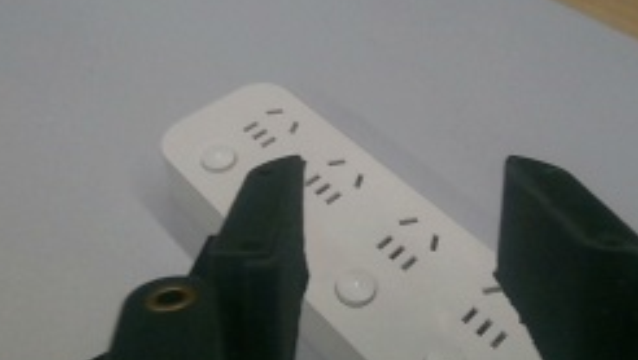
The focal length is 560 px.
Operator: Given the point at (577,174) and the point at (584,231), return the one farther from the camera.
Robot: It would be the point at (577,174).
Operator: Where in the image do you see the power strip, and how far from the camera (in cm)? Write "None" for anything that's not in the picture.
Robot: (364,255), 21.0cm
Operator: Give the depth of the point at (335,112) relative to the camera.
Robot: The depth is 30.2cm.
